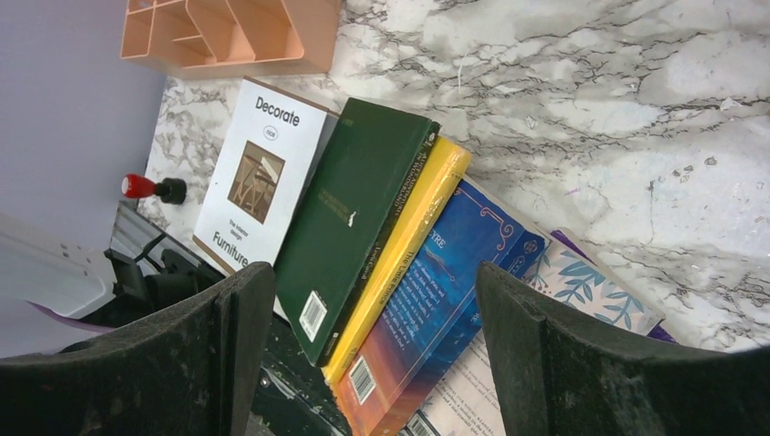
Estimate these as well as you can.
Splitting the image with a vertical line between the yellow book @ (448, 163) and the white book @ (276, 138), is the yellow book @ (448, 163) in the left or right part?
right
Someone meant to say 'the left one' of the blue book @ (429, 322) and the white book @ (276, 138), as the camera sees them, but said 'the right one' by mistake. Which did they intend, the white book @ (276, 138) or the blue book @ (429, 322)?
the white book
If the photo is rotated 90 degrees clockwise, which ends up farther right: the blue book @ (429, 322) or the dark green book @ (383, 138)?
the dark green book
